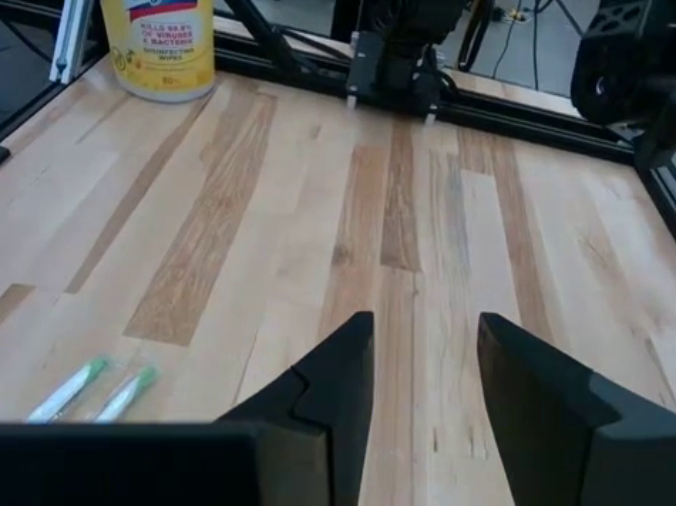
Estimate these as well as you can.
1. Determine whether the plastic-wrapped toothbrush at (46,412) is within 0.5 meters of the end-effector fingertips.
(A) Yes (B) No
(A) Yes
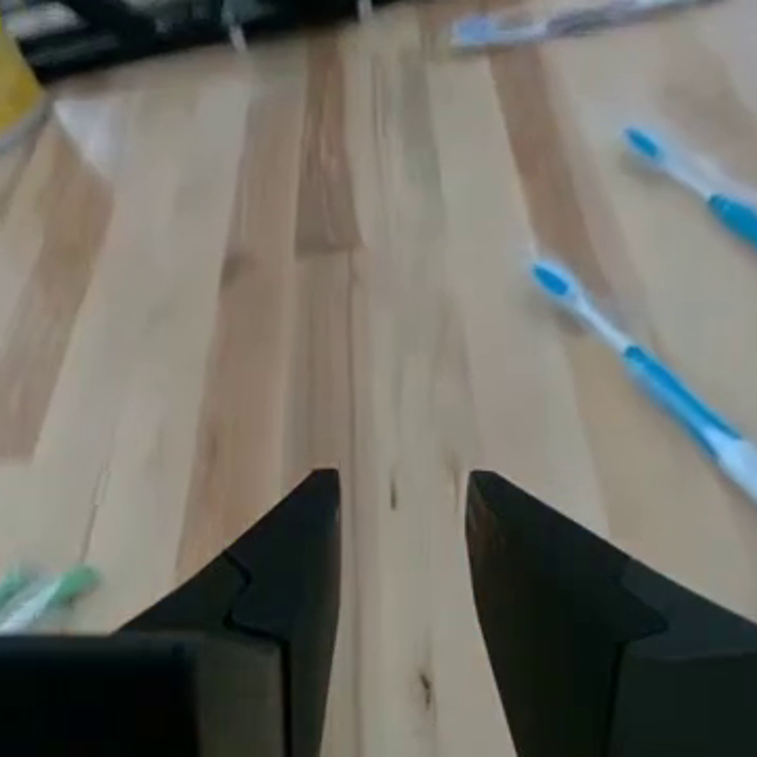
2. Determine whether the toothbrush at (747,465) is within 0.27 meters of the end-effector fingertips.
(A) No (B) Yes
(B) Yes
